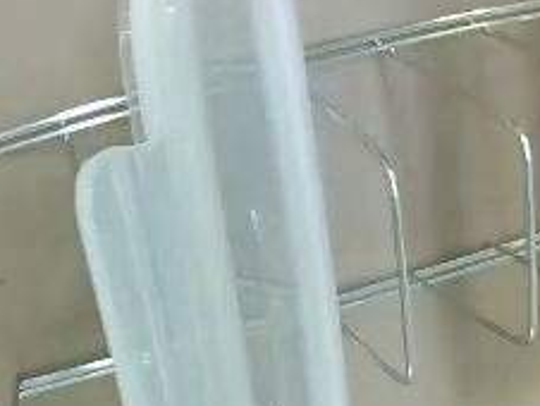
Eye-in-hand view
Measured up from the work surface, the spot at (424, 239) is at 0.0in.
